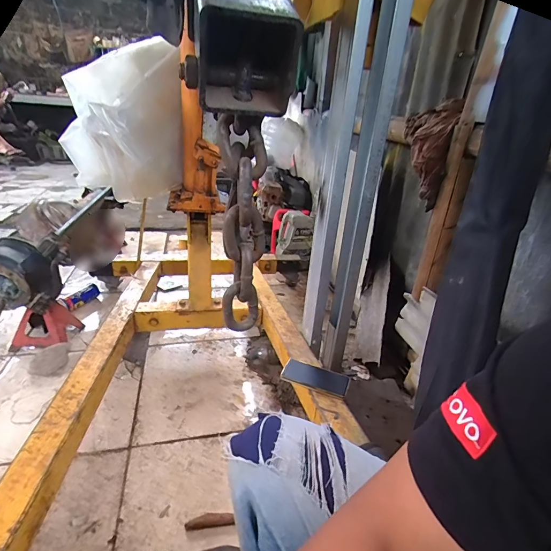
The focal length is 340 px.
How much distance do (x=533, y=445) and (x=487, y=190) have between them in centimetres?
56.2

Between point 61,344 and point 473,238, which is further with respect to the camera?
point 61,344

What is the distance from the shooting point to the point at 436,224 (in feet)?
3.01

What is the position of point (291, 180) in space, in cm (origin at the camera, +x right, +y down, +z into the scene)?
(9.0, -53.4, 192.7)

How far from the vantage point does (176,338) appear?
4.104 ft

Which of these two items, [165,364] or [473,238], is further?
[165,364]

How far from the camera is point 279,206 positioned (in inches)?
74.04

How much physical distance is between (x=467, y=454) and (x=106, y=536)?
756 mm

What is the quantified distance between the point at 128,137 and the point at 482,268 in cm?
77.7

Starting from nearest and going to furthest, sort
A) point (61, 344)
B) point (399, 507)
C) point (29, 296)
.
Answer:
point (399, 507)
point (29, 296)
point (61, 344)

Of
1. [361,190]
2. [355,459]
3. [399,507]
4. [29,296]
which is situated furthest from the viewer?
[29,296]

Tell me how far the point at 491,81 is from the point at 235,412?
1.00m

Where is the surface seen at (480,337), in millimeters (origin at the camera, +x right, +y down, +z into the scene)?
(374, 112, 629)

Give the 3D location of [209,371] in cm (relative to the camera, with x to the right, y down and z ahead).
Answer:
(-21.1, 30.9, 110.7)

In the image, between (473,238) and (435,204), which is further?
(435,204)

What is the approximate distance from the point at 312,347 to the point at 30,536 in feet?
2.28

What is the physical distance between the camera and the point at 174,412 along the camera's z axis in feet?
3.15

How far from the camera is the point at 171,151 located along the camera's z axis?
0.89 metres

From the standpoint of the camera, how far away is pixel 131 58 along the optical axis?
2.624ft

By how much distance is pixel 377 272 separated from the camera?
1.34m

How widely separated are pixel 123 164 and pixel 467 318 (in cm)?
82.4

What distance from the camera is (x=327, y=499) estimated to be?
37.6 centimetres

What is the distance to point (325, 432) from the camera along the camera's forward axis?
17.55 inches
